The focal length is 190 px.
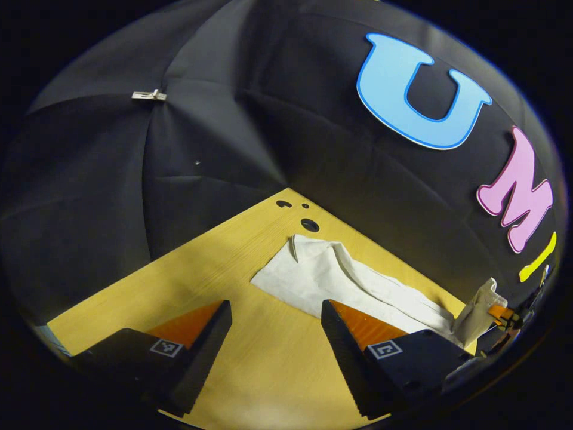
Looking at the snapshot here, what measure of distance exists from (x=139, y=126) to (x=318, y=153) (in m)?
0.500

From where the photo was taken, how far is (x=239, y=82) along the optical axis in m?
0.393

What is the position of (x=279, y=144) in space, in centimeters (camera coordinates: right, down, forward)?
(-1.8, -22.4, 50.4)

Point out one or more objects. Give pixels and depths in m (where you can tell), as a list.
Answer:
- small metal clip (148, 95)
- yellow wooden table (207, 269): 0.269 m

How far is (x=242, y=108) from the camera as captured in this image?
0.445 metres

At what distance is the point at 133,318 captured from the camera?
146mm

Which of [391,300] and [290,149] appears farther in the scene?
[290,149]

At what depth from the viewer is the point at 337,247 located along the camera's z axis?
0.402 meters

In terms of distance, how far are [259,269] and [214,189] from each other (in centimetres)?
37.5

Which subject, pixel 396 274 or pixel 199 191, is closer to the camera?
pixel 396 274

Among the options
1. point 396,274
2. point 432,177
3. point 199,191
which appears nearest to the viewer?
point 432,177

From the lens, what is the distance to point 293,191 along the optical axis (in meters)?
0.619

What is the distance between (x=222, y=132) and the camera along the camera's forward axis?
471 millimetres

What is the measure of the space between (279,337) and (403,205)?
0.430 metres

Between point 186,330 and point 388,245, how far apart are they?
57.2 centimetres

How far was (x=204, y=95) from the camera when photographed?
388mm

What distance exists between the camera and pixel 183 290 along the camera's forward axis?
0.220 m

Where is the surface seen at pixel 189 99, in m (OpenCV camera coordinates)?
(-0.256, -0.359, 0.377)
